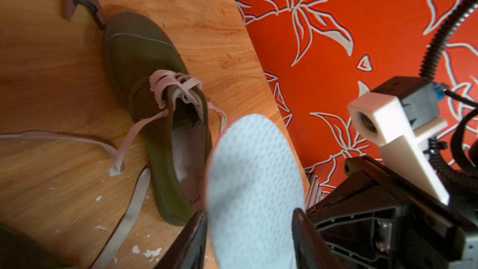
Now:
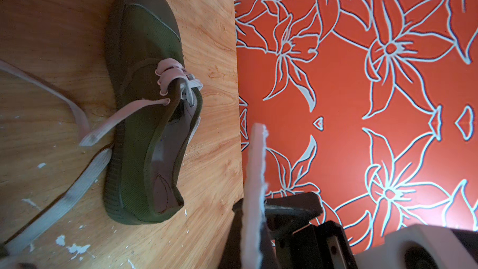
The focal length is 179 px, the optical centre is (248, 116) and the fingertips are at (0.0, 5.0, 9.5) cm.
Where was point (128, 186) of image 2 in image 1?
[167, 196]
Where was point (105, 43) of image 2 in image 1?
[109, 81]
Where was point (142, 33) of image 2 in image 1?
[131, 58]
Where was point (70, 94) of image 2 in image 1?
[99, 136]
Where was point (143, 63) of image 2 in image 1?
[138, 85]
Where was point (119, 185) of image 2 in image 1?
[161, 197]
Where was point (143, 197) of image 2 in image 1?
[180, 202]
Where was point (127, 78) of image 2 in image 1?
[130, 104]
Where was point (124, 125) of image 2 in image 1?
[146, 146]
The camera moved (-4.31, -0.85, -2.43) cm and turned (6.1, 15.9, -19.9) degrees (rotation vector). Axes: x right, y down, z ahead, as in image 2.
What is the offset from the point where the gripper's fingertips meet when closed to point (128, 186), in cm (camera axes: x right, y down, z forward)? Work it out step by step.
In image 1: (167, 196)
Lens distortion: small
With the camera's turn undone = (167, 196) rotated by (-6.1, -15.9, 19.9) degrees = (55, 189)
Disparity in x = 55 − 128 = -73 px
Pixels from centre = 55 − 248 = -193 px
Depth = (focal length × move right − pixels from centre × move ahead) / disparity = (179 × (-4.31) − (-193) × (-2.43)) / (-73) = (-771.49 − 468.99) / (-73) = -1240.48 / (-73) = 17.0 cm
Right of the camera ≈ -11.4 cm
Down from the camera ≈ 6.3 cm
From the fingertips = (right, down, depth) − fingertips = (-11.4, 6.3, 17.0) − (0.0, 5.0, 9.5) = (-11.4, 1.3, 7.5) cm
Between the fingers? no
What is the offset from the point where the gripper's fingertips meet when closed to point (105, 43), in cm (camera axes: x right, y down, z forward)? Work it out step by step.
In image 1: (109, 81)
Lens distortion: small
With the camera's turn undone = (109, 81) rotated by (-6.1, -15.9, 19.9) degrees = (39, 26)
Disparity in x = 39 − 105 = -66 px
Pixels from centre = 39 − 248 = -209 px
Depth = (focal length × move right − pixels from centre × move ahead) / disparity = (179 × (-4.31) − (-209) × (-2.43)) / (-66) = (-771.49 − 507.87) / (-66) = -1279.36 / (-66) = 19.4 cm
Right of the camera ≈ -15.6 cm
Down from the camera ≈ -7.4 cm
From the fingertips = (right, down, depth) − fingertips = (-15.6, -7.4, 19.4) − (0.0, 5.0, 9.5) = (-15.6, -12.4, 9.9) cm
Between the fingers? no
